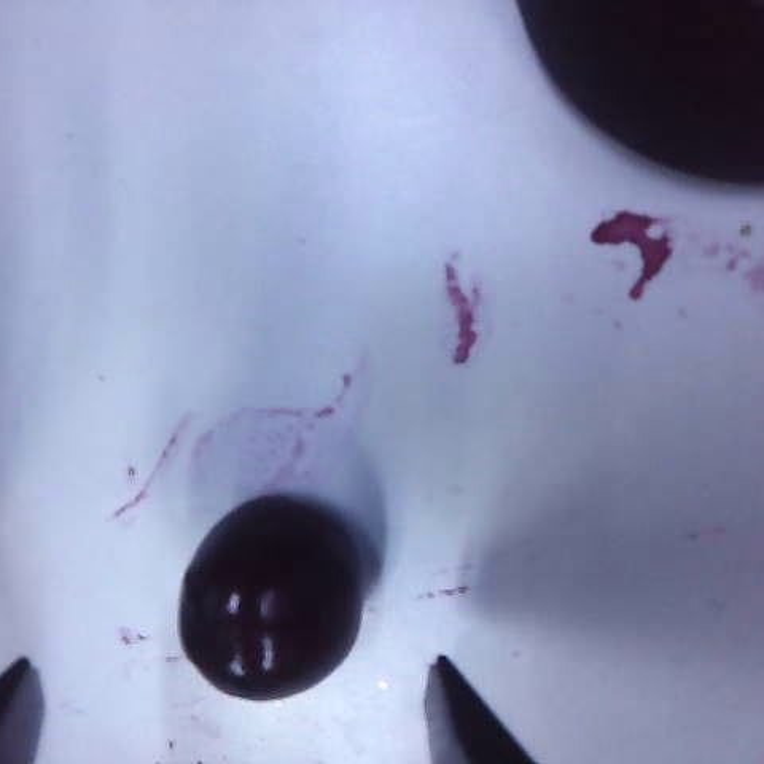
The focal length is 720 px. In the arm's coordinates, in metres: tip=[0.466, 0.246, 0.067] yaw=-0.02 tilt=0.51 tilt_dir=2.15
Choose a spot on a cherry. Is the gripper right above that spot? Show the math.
Cherry: pixel (272, 597)
Going straight down, the gripper lands at: (254, 636)
Error right in the image ≈ 0.002 m
Error up in the image ≈ 0.005 m
Image right, in the arm's axes = (cos(yaw), sin(yaw)) = (cos(-0.02), sin(-0.02)) = (1.000, -0.020)
Image up, in the arm's axes = (-sin(yaw), cos(yaw)) = (0.020, 1.000)
Move = error right * image right + error up * image up = 0.002 * (1.000, -0.020) + 0.005 * (0.020, 1.000) = (0.002, 0.005) m
New position = tip + move = (0.466, 0.246) + (0.002, 0.005) = (0.468, 0.251) m
Distance to move = sqrt(0.002^2 + 0.005^2) = 0.005 m
Lined up (within 0.02 m)? 0.005 < 0.02, so yes
